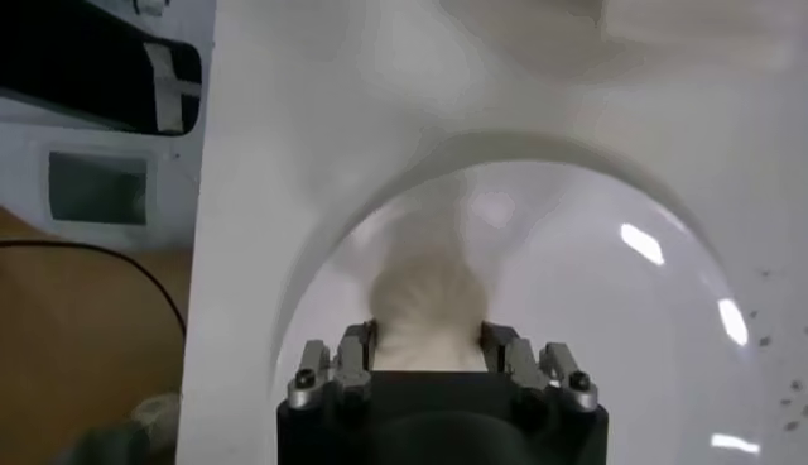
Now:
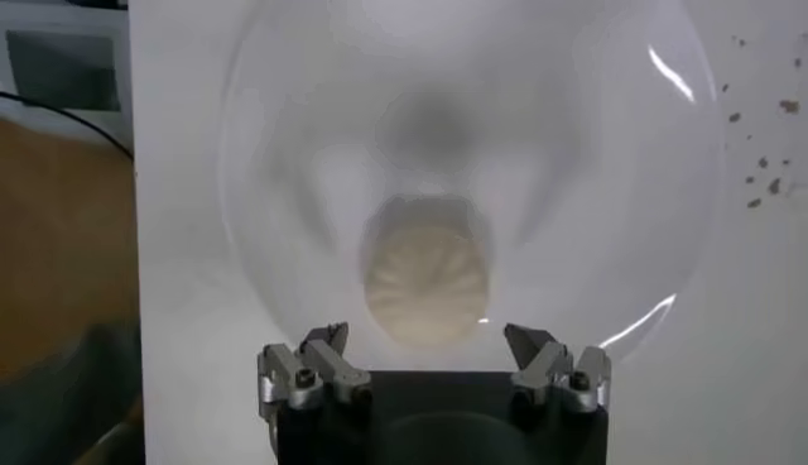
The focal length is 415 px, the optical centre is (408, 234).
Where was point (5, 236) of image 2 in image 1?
[6, 331]
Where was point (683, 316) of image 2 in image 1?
out of view
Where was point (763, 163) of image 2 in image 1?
[795, 386]
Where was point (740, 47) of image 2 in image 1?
[763, 277]
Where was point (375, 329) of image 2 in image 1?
out of view
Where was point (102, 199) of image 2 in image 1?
[111, 295]
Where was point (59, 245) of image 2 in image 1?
[60, 341]
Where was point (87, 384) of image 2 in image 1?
out of view
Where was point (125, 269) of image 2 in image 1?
[124, 368]
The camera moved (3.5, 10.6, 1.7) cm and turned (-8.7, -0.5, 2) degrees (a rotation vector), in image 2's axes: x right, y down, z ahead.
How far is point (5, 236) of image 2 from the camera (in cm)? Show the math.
In image 1: (6, 331)
Lens distortion: small
Without the rotation = (6, 331) rotated by (8.7, 0.5, -2) degrees = (25, 279)
Disparity in y = 279 - 236 = 43 px
Pixels from centre = 279 - 234 = 45 px
Depth = (focal length * move down - pixels from centre * move ahead) / disparity = (415 * 10.6 - 45 * 1.7) / 43 = (4399 - 76.5) / 43 = 4322.5 / 43 = 100.5 cm
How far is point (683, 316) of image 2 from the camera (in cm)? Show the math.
In image 1: out of view, so can't triangulate
Depth ~ 30.8 cm
